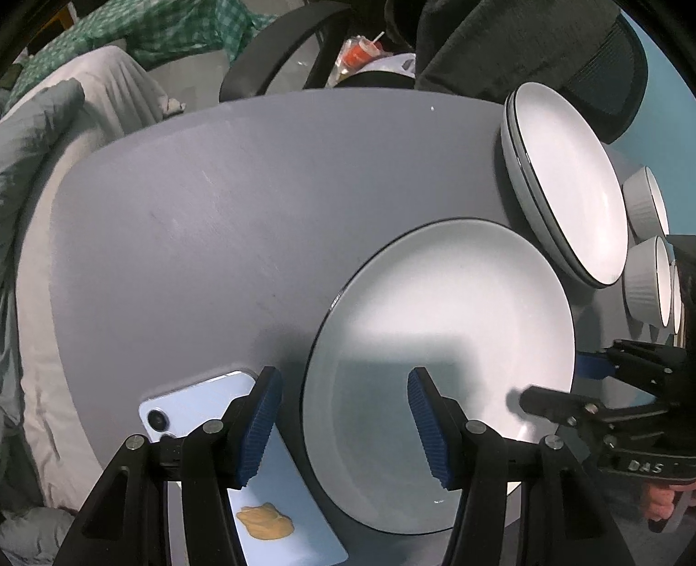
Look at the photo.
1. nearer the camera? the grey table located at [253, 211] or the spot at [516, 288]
the grey table located at [253, 211]
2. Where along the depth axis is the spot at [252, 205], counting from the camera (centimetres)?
11.3 cm
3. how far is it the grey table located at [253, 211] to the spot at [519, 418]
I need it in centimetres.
18.9 cm
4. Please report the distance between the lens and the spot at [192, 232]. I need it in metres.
0.106 m
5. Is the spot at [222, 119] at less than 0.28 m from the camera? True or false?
true
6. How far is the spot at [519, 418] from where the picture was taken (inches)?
5.4 in
